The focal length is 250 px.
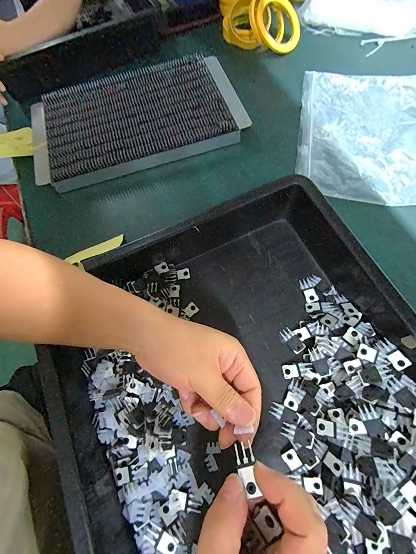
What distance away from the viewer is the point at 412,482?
220 mm

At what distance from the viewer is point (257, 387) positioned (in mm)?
217

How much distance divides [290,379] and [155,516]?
20.1 cm

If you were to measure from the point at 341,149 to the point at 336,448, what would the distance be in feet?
1.458

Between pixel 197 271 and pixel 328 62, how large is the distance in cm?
57.1

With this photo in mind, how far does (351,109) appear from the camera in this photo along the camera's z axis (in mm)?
472

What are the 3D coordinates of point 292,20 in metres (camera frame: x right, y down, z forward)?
(0.191, -0.578, 0.561)

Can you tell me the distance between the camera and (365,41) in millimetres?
549

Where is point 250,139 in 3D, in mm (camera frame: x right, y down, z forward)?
(76, -248, 451)

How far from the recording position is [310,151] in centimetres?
42.3

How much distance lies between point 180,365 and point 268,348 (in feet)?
0.501

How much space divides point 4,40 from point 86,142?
37.5 centimetres

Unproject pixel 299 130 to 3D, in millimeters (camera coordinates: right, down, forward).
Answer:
(164, -264, 450)

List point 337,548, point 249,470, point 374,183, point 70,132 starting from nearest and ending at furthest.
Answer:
point 249,470, point 337,548, point 374,183, point 70,132

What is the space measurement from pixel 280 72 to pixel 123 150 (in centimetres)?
38.9

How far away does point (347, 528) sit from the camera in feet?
0.756

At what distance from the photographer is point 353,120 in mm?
461

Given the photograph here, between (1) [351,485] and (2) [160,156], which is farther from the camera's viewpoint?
(2) [160,156]

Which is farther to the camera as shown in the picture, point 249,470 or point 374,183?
point 374,183

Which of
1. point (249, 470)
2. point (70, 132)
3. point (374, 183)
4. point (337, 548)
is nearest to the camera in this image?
point (249, 470)

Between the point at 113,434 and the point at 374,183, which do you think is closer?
the point at 113,434

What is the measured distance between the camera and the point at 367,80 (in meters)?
0.498

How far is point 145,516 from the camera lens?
256 millimetres
